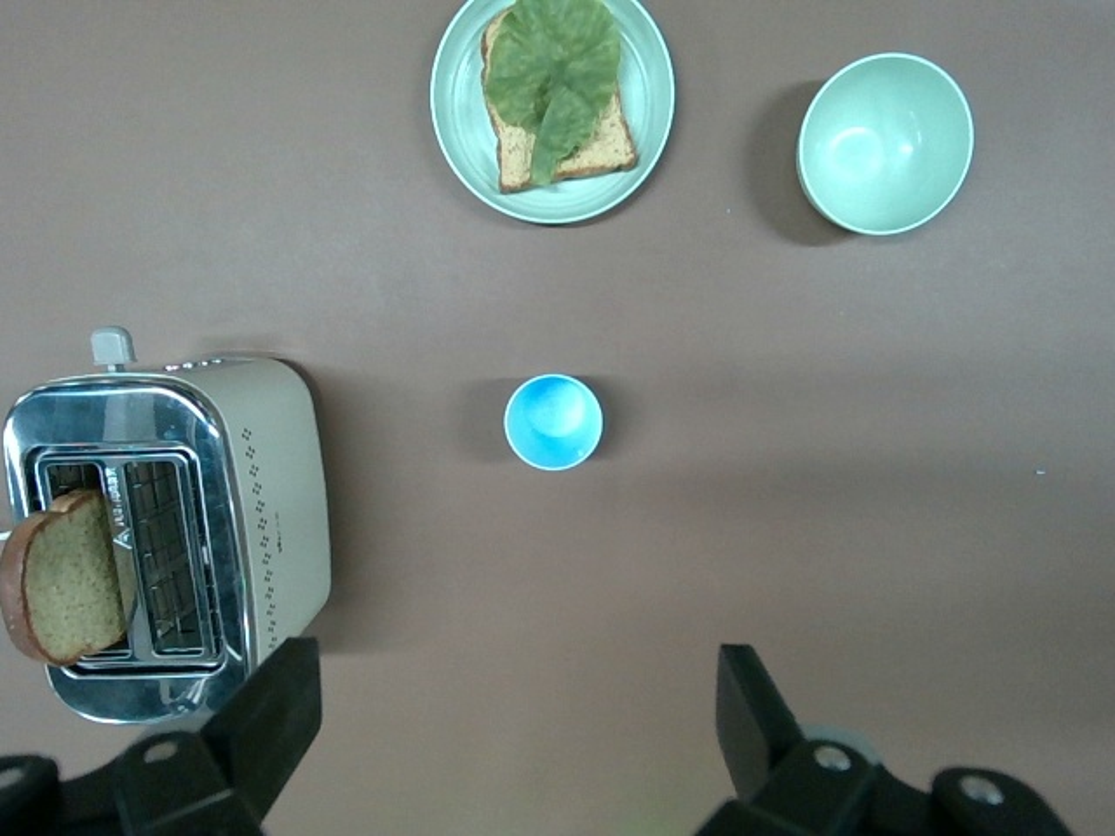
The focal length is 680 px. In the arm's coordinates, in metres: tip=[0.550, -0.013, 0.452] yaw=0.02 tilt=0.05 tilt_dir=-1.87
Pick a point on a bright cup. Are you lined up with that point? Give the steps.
Bright cup: at (556, 422)
Going straight down, the gripper lands at: (559, 428)
Offset right in the picture ≈ -0.003 m
Offset up in the picture ≈ 0.006 m
Picture right, in the arm's axes = (cos(yaw), sin(yaw)) = (cos(0.02), sin(0.02)) = (1.000, 0.020)
Picture up, in the arm's axes = (-sin(yaw), cos(yaw)) = (-0.020, 1.000)
Move = offset right × picture right + offset up × picture up = -0.003 × (1.000, 0.020) + 0.006 × (-0.020, 1.000) = (-0.003, 0.006) m
Goal = tip + move = (0.550, -0.013) + (-0.003, 0.006) = (0.547, -0.007) m
Distance to move = √((-0.003)² + 0.006²) = 0.007 m
Lined up (within 0.02 m)? 0.007 < 0.02, so yes
